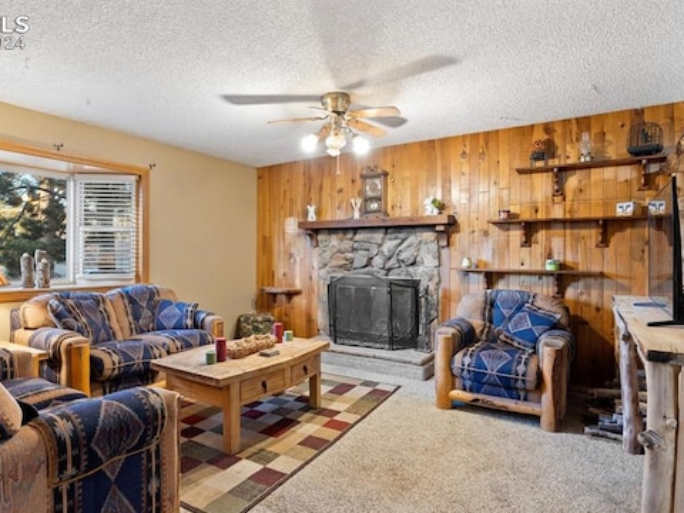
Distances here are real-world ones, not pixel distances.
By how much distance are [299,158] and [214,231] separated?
1429 mm

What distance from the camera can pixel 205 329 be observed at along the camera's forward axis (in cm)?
379

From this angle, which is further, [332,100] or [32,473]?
[332,100]

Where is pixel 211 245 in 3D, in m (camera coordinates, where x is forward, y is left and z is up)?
(5.09, 1.62, 0.13)

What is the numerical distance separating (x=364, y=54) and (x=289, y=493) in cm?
252

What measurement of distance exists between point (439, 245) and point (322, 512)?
3135 millimetres

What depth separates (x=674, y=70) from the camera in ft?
9.87

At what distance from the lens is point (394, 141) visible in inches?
186

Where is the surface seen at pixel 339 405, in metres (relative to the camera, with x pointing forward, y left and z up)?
(3.37, 0.03, -1.19)

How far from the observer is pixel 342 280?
5050 millimetres

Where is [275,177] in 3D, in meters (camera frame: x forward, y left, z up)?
(5.69, 0.92, 1.08)

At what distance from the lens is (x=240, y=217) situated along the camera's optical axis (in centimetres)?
557

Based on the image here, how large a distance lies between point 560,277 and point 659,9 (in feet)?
7.69

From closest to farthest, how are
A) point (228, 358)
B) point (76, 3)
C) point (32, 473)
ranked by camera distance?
point (32, 473) < point (76, 3) < point (228, 358)

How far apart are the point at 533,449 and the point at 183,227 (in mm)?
3933

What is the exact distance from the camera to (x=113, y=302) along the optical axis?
3628 mm

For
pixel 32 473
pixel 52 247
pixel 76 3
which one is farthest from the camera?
pixel 52 247

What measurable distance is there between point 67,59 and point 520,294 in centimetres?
380

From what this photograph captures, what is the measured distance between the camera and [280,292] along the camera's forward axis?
5.48 m

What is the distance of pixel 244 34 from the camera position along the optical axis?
2.31 metres

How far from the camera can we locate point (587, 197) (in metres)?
4.00

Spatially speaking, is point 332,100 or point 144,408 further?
point 332,100

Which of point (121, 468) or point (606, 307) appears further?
point (606, 307)
